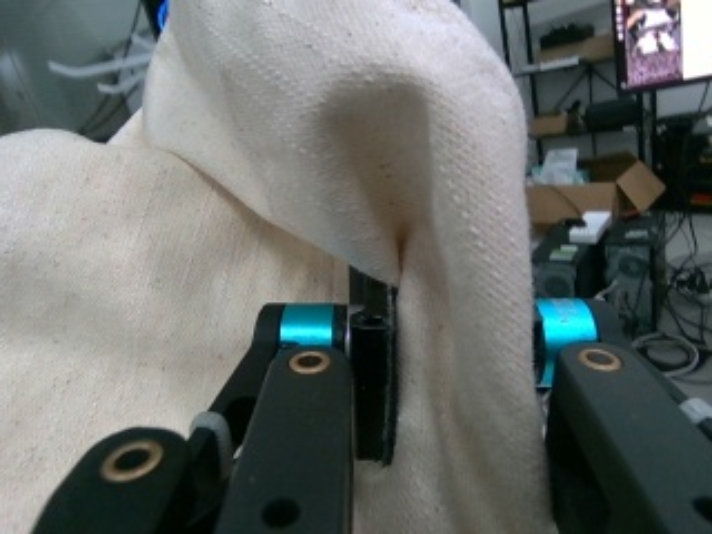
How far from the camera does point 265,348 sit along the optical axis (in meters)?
0.09

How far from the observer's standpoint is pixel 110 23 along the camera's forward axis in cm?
273.0

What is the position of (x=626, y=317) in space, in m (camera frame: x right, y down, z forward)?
(0.924, 0.171, 1.613)

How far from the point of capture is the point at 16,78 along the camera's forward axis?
2.63 meters

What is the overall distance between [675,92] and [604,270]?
5.141ft

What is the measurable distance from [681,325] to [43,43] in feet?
10.83

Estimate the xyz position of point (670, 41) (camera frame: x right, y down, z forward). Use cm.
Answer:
(89.0, -63.9, 132.2)

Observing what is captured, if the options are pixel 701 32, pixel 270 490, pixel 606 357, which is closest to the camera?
pixel 270 490

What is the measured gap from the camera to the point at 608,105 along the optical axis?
2658 millimetres

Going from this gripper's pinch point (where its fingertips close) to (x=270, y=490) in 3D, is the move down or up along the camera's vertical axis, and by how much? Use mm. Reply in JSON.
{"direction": "down", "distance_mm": 17}

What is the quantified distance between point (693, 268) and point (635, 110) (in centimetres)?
111.8

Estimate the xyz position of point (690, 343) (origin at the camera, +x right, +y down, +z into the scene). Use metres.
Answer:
(1.071, 0.246, 1.498)

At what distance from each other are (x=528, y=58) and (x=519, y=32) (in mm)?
172

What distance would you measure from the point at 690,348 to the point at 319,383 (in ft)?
5.87

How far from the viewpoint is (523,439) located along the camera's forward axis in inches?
2.80

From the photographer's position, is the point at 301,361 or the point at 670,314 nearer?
the point at 301,361

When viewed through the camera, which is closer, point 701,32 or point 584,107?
point 701,32

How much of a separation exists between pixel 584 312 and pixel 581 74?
10.919ft

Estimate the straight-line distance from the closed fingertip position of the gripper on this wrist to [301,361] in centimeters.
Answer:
4.2

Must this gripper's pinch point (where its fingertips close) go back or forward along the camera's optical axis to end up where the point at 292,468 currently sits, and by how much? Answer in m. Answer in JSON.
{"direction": "back", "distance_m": 0.058}

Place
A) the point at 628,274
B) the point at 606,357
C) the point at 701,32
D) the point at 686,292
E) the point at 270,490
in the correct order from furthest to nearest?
the point at 686,292, the point at 628,274, the point at 701,32, the point at 606,357, the point at 270,490

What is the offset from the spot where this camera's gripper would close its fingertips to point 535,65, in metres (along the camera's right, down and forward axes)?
(1.049, -1.200, 2.702)

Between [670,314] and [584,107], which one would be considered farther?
[584,107]

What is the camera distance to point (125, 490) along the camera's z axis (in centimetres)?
5.2

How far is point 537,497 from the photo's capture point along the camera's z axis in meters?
0.07

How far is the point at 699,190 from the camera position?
2357 mm

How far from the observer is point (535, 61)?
2975 mm
